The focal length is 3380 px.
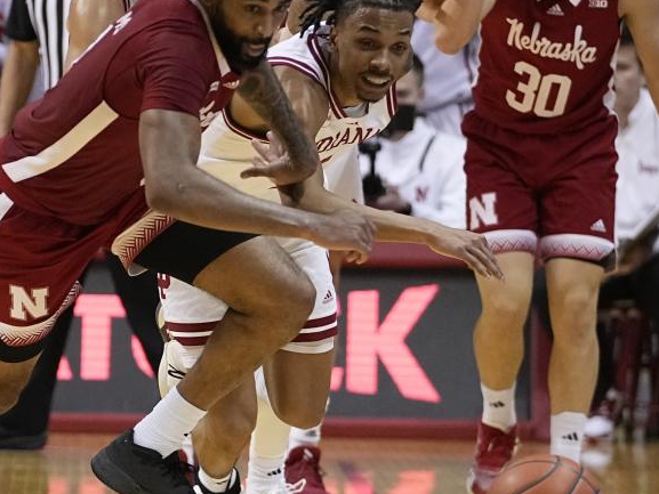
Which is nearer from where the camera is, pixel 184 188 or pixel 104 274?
pixel 184 188

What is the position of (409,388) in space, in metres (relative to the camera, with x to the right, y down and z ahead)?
(0.38, 0.67, 15.97)

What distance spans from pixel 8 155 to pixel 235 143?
1217 mm

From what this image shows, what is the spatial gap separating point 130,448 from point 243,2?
1560mm

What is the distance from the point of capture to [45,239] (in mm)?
8953

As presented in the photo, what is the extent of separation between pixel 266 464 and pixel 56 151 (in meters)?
2.37

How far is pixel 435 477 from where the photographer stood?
1382 centimetres

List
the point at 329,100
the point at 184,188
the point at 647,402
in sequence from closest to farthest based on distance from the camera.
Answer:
the point at 184,188 → the point at 329,100 → the point at 647,402

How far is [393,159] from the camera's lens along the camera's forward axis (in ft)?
56.9

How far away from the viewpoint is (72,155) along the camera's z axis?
8726 millimetres

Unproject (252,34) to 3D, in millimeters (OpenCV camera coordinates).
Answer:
(-188, -523, 8325)

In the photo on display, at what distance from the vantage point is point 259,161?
8834 mm

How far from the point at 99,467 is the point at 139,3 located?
139 centimetres

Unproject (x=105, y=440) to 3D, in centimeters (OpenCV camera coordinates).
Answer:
(-102, 88, 1536)

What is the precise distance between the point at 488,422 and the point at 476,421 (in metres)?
3.79

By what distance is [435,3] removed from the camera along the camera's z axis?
11.5 metres

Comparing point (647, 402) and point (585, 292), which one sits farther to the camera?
point (647, 402)

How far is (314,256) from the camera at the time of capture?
10.5 metres

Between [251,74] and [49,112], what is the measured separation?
0.55m

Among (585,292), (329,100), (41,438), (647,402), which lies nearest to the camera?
(329,100)

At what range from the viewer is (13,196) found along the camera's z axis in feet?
29.5

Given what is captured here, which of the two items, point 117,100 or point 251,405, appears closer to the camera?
point 117,100

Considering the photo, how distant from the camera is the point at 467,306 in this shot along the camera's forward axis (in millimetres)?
15940
